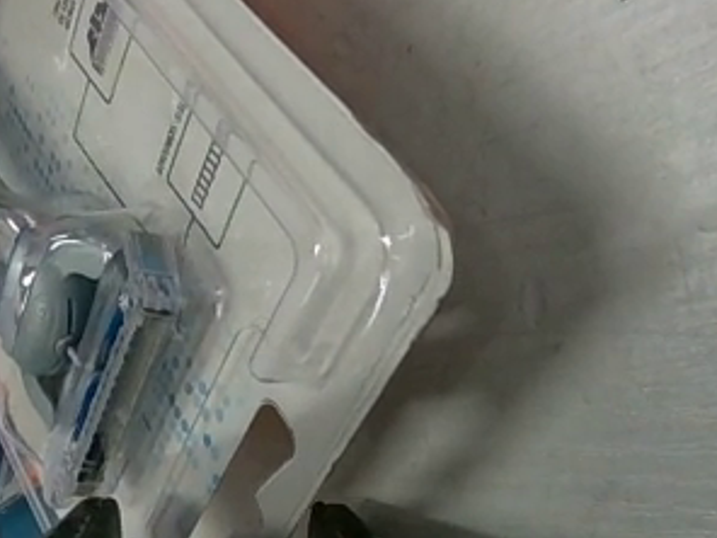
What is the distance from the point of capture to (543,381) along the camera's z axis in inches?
4.77

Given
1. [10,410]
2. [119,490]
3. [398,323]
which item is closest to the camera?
[398,323]

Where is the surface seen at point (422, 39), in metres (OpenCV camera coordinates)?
(0.008, -0.030, 0.134)

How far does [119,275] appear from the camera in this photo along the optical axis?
136 millimetres

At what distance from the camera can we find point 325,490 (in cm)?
15.3

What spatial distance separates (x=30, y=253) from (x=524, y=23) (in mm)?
76

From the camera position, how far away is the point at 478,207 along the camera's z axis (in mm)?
128

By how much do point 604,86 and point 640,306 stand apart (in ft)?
0.082

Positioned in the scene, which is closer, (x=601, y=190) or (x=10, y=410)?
(x=601, y=190)

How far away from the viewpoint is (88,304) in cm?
14.3

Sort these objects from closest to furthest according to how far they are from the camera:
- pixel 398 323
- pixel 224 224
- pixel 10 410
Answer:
pixel 398 323
pixel 224 224
pixel 10 410

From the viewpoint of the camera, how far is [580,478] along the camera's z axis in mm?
117

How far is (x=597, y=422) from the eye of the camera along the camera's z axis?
116 mm

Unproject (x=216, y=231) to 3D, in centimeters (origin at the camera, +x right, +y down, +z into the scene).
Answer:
(-2.0, -0.5, 13.2)

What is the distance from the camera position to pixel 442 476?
0.134m

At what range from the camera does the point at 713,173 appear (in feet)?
0.344

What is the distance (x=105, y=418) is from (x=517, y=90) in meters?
0.078

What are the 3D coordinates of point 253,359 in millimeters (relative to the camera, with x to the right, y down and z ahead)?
(-14, 12, 126)

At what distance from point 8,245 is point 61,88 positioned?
2.9cm

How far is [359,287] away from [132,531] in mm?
68

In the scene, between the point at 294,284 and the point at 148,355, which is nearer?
the point at 294,284

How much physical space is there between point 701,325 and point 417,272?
30mm

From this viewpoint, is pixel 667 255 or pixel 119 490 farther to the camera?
pixel 119 490
